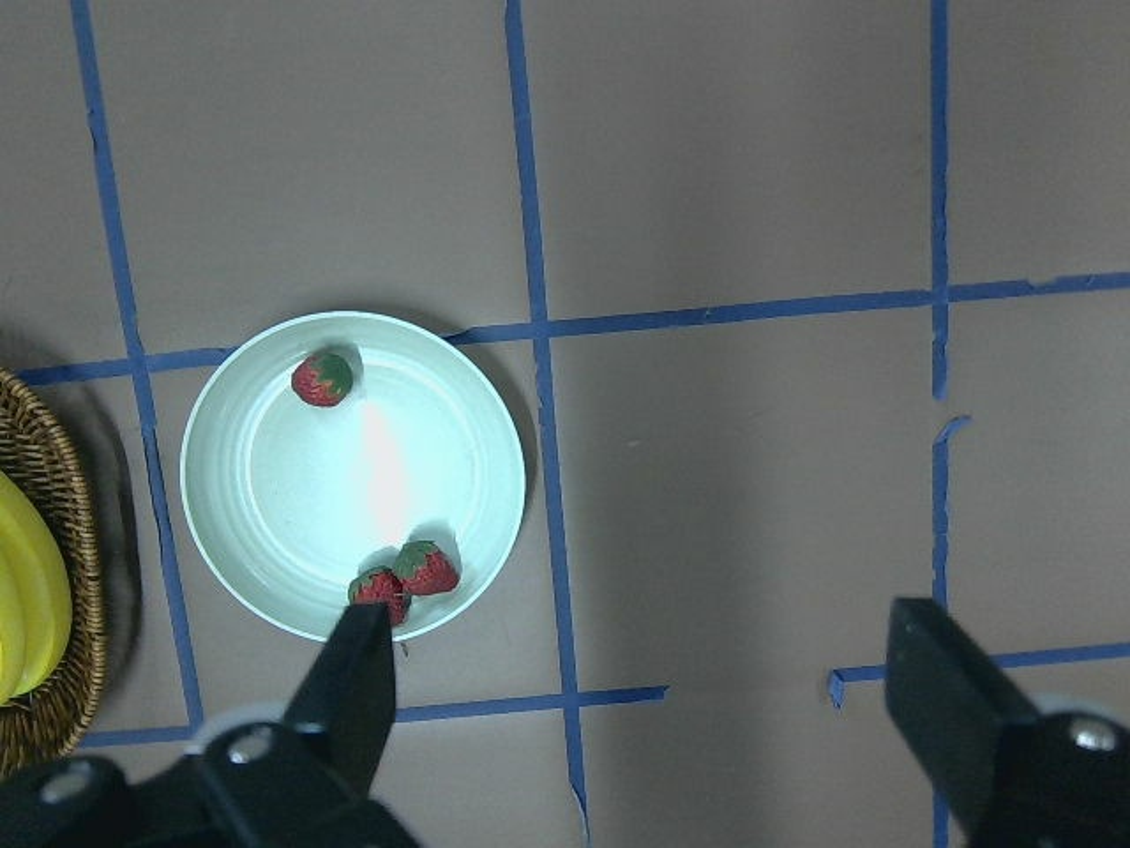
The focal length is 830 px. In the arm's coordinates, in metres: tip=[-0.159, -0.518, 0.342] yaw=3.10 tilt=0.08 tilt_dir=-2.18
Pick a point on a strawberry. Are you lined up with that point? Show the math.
Strawberry: pixel (421, 566)
Where the gripper would land: (587, 407)
Offset right in the image ≈ -0.098 m
Offset up in the image ≈ -0.087 m
Image right, in the arm's axes = (cos(yaw), sin(yaw)) = (cos(3.10), sin(3.10)) = (-0.999, 0.042)
Image up, in the arm's axes = (-sin(yaw), cos(yaw)) = (-0.042, -0.999)
Move = offset right × image right + offset up × image up = -0.098 × (-0.999, 0.042) + (-0.087) × (-0.042, -0.999) = (0.102, 0.083) m
Target = tip + move = (-0.159, -0.518) + (0.102, 0.083) = (-0.057, -0.435) m
Length of the move = √(0.102² + 0.083²) = 0.132 m
Lined up (within 0.02 m)? 0.132 ≥ 0.02, so no
